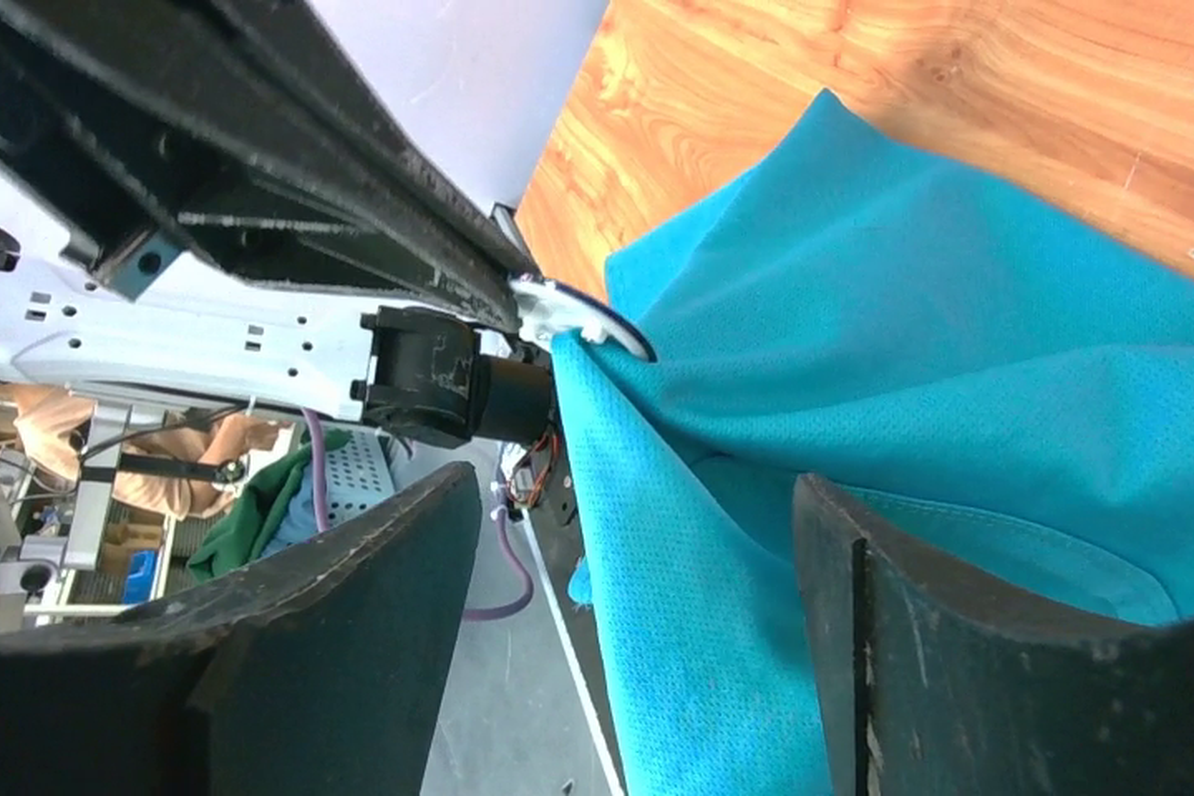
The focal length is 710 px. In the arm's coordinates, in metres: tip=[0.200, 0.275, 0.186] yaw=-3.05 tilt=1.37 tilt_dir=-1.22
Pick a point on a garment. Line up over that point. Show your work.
Garment: at (1070, 393)
Going straight down, the gripper lands at: (645, 482)
Gap right in the image ≈ 0.055 m
Gap up in the image ≈ 0.021 m
Image right, in the arm's axes = (cos(yaw), sin(yaw)) = (cos(-3.05), sin(-3.05)) = (-0.996, -0.091)
Image up, in the arm's axes = (-sin(yaw), cos(yaw)) = (0.091, -0.996)
Move = gap right × image right + gap up × image up = 0.055 × (-0.996, -0.091) + 0.021 × (0.091, -0.996) = (-0.053, -0.026) m
Target = tip + move = (0.200, 0.275) + (-0.053, -0.026) = (0.147, 0.249) m
Length of the move = √((-0.053)² + (-0.026)²) = 0.059 m
Already lined up (within 0.02 m)? 0.059 ≥ 0.02, so no
